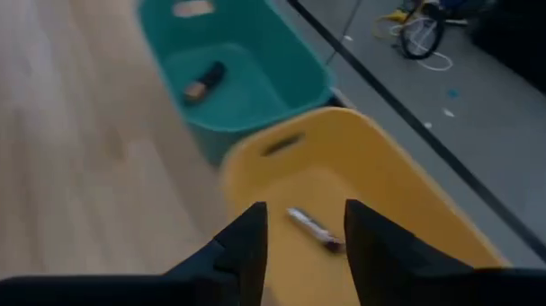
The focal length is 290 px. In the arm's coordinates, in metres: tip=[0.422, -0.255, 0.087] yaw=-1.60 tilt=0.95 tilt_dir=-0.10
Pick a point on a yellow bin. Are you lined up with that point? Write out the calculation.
Yellow bin: pixel (323, 160)
Going straight down, the gripper lands at: (276, 270)
Gap right in the picture ≈ 0.035 m
Gap up in the picture ≈ 0.078 m
Picture right, in the arm's axes = (cos(yaw), sin(yaw)) = (cos(-1.60), sin(-1.60)) = (-0.029, -1.000)
Picture up, in the arm's axes = (-sin(yaw), cos(yaw)) = (1.000, -0.029)
Move = gap right * picture right + gap up * picture up = 0.035 * (-0.029, -1.000) + 0.078 * (1.000, -0.029) = (0.077, -0.037) m
New position = tip + move = (0.422, -0.255) + (0.077, -0.037) = (0.499, -0.292) m
Length of the move = sqrt(0.077^2 + (-0.037)^2) = 0.085 m
Lined up (within 0.02 m)? 0.085 >= 0.02, so no
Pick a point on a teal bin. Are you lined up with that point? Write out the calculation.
Teal bin: pixel (237, 34)
Going straight down, the gripper lands at: (276, 270)
Gap right in the picture ≈ -0.038 m
Gap up in the picture ≈ 0.211 m
Picture right, in the arm's axes = (cos(yaw), sin(yaw)) = (cos(-1.60), sin(-1.60)) = (-0.029, -1.000)
Picture up, in the arm's axes = (-sin(yaw), cos(yaw)) = (1.000, -0.029)
Move = gap right * picture right + gap up * picture up = -0.038 * (-0.029, -1.000) + 0.211 * (1.000, -0.029) = (0.212, 0.032) m
New position = tip + move = (0.422, -0.255) + (0.212, 0.032) = (0.634, -0.223) m
Length of the move = sqrt(0.212^2 + 0.032^2) = 0.214 m
Lined up (within 0.02 m)? 0.214 >= 0.02, so no
